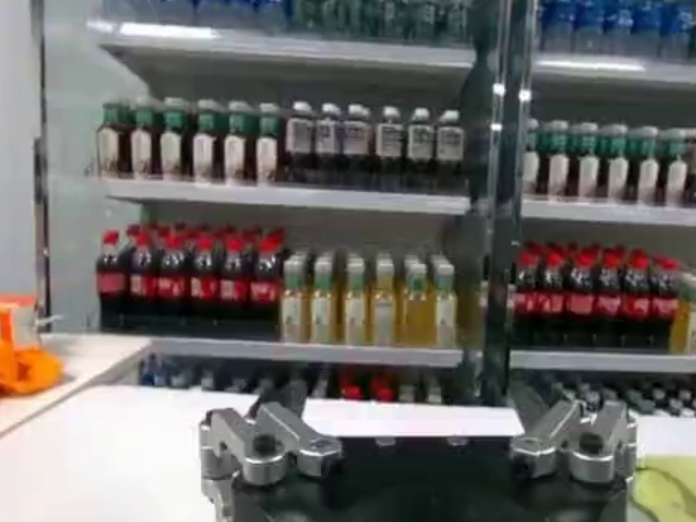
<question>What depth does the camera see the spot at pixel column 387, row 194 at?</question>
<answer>1.145 m.</answer>
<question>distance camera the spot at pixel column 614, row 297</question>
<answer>1.157 m.</answer>
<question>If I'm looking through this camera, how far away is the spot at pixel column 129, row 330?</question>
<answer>1.180 m.</answer>
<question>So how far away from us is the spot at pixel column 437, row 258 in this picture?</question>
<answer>1.253 m.</answer>
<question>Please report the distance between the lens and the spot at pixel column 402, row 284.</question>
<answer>1.209 m.</answer>
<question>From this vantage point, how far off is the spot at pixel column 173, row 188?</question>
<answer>1.167 m.</answer>
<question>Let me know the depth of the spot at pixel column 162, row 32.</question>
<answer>1.198 m.</answer>
